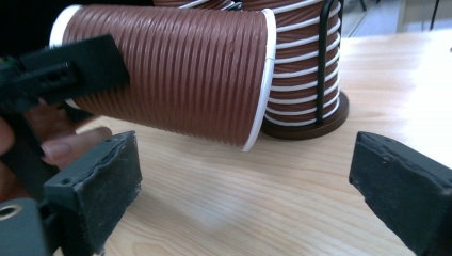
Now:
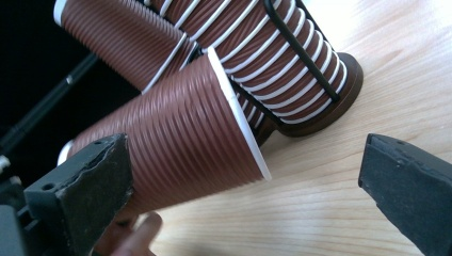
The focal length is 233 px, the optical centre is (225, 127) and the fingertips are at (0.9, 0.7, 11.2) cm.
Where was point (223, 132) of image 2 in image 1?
[244, 83]
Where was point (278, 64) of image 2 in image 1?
[298, 65]
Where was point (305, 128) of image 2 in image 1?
[281, 132]
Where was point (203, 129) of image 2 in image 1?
[229, 70]
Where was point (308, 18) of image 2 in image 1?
[338, 46]
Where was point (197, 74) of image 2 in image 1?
[249, 23]
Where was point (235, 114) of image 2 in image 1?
[264, 74]
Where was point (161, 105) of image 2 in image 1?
[202, 28]
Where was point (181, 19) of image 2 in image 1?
out of view
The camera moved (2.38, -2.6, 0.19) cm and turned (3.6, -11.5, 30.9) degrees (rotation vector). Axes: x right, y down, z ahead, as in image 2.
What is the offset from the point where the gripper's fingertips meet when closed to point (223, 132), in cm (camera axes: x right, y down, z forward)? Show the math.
Same point in image 1: (244, 83)
Lens distortion: small
With the camera's turn undone = (244, 83) rotated by (-3.6, 11.5, -30.9) degrees = (267, 80)
Shift in y = 80 - 132 = -52 px
Pixels from centre = 80 - 127 = -47 px
Depth = (focal length × move down - pixels from centre × move ahead) / shift = (233 × (-2.6) - (-47) × 0.19) / (-52) = (-605.8 - (-8.93)) / (-52) = -596.87 / (-52) = 11.5 cm
Right of the camera = (x - centre x) × depth / focal length = (223 - 225) × 11.5 / 233 = -0.1 cm
Down from the camera = (y - centre y) × depth / focal length = (132 - 127) × 11.5 / 233 = 0.2 cm
From the fingertips = (right, down, depth) - fingertips = (-0.1, 0.2, 11.5) - (0.9, 0.7, 11.2) = (-1.0, -0.5, 0.3) cm
If I closed now, would that point be between the fingertips? yes
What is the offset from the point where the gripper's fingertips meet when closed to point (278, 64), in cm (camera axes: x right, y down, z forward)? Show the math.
Same point in image 1: (298, 65)
Lens distortion: small
With the camera's turn undone = (298, 65) rotated by (-3.6, 11.5, -30.9) degrees = (307, 34)
Shift in y = 34 - 64 = -30 px
Pixels from centre = 34 - 127 = -93 px
Depth = (focal length × move down - pixels from centre × move ahead) / shift = (233 × (-2.6) - (-93) × 0.19) / (-30) = (-605.8 - (-17.67)) / (-30) = -588.13 / (-30) = 19.6 cm
Right of the camera = (x - centre x) × depth / focal length = (278 - 225) × 19.6 / 233 = 4.5 cm
Down from the camera = (y - centre y) × depth / focal length = (64 - 127) × 19.6 / 233 = -5.3 cm
From the fingertips = (right, down, depth) - fingertips = (4.5, -5.3, 19.6) - (0.9, 0.7, 11.2) = (3.6, -6.0, 8.4) cm
If I closed now, would that point be between the fingertips? no
